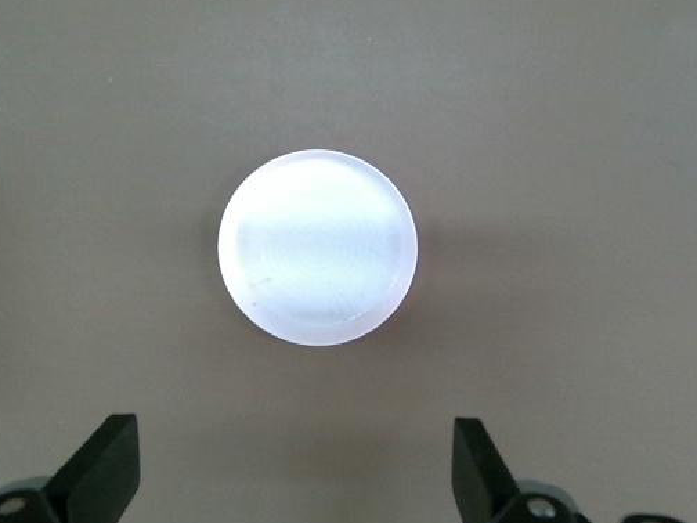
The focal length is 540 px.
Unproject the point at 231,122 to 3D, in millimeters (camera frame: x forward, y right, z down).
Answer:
(490, -109, -129)

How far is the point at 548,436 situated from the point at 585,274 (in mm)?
171

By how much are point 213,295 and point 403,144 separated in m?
0.233

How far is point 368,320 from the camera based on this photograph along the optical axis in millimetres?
518

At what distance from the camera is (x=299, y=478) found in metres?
0.565

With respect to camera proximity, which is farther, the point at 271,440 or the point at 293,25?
the point at 271,440

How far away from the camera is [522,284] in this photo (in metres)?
0.525

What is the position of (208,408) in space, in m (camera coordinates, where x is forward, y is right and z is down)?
(0.549, -0.143, 0.150)

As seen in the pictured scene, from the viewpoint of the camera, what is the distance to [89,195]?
503 millimetres

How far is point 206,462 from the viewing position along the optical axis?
0.561m

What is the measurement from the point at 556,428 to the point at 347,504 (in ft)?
0.753

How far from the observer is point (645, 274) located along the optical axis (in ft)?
1.718

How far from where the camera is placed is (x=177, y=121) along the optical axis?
0.490 meters

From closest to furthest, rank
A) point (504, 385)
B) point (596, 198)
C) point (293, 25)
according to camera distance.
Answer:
point (293, 25), point (596, 198), point (504, 385)

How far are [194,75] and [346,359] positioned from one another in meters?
0.308

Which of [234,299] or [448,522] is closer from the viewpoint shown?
[234,299]

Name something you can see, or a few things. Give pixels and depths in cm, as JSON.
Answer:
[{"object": "pale pink plate", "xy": [316, 245], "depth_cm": 51.0}]

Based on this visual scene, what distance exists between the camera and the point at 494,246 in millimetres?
517
